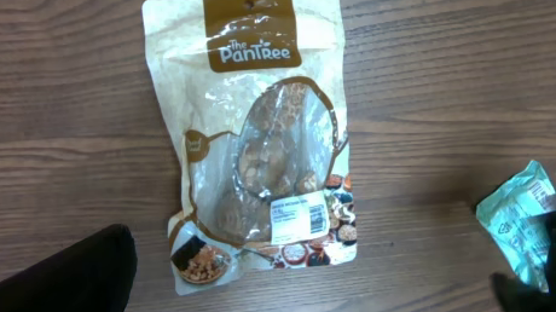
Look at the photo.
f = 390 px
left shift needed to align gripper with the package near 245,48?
yep
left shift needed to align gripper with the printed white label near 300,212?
yep
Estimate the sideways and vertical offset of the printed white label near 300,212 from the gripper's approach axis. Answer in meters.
0.028 left, 0.141 down
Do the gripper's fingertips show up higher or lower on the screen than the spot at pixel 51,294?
higher
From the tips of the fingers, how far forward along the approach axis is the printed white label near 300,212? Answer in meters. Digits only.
0.175
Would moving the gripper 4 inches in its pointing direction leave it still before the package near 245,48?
yep
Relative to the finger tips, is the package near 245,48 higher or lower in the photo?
higher
